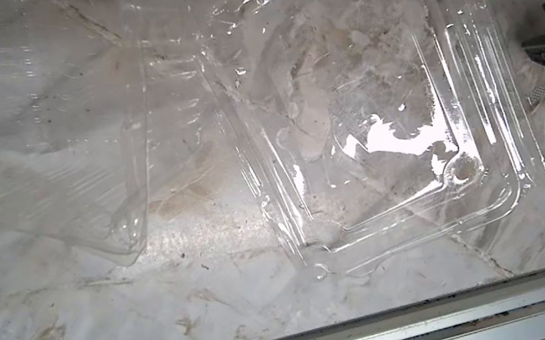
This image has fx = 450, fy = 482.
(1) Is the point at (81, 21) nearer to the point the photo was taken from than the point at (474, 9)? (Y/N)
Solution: Y
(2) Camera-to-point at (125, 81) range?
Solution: 23.8 cm
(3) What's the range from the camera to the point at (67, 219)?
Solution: 25.0 cm
